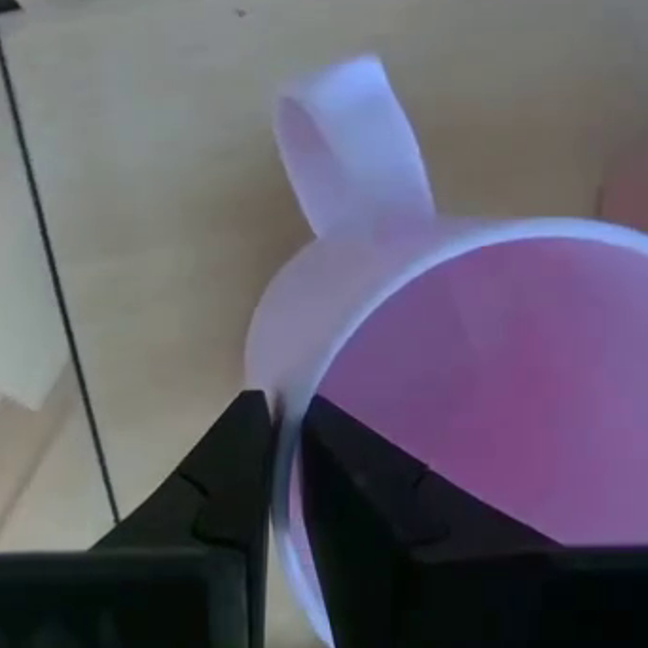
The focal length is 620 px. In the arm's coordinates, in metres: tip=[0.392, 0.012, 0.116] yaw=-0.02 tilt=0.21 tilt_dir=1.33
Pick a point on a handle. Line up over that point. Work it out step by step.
Handle: pixel (351, 143)
Going straight down, the gripper lands at: (250, 311)
Error right in the image ≈ 0.014 m
Error up in the image ≈ 0.050 m
Image right, in the arm's axes = (cos(yaw), sin(yaw)) = (cos(-0.02), sin(-0.02)) = (1.000, -0.020)
Image up, in the arm's axes = (-sin(yaw), cos(yaw)) = (0.020, 1.000)
Move = error right × image right + error up × image up = 0.014 × (1.000, -0.020) + 0.050 × (0.020, 1.000) = (0.015, 0.050) m
Target = tip + move = (0.392, 0.012) + (0.015, 0.050) = (0.407, 0.062) m
Distance to move = √(0.015² + 0.050²) = 0.052 m
Lined up before moving (within 0.02 m)? 0.052 ≥ 0.02, so no
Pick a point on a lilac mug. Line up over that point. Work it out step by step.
Lilac mug: pixel (523, 391)
Going straight down, the gripper lands at: (250, 311)
Error right in the image ≈ 0.059 m
Error up in the image ≈ -0.005 m
Image right, in the arm's axes = (cos(yaw), sin(yaw)) = (cos(-0.02), sin(-0.02)) = (1.000, -0.020)
Image up, in the arm's axes = (-sin(yaw), cos(yaw)) = (0.020, 1.000)
Move = error right × image right + error up × image up = 0.059 × (1.000, -0.020) + (-0.005) × (0.020, 1.000) = (0.059, -0.006) m
Target = tip + move = (0.392, 0.012) + (0.059, -0.006) = (0.451, 0.006) m
Distance to move = √(0.059² + (-0.006)²) = 0.059 m
Lined up before moving (within 0.02 m)? 0.059 ≥ 0.02, so no
